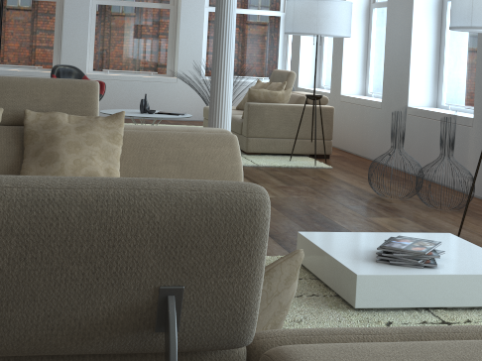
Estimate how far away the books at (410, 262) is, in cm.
424.0
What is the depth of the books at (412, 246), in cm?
424.0
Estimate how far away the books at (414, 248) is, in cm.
424.0
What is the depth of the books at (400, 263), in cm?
424.9
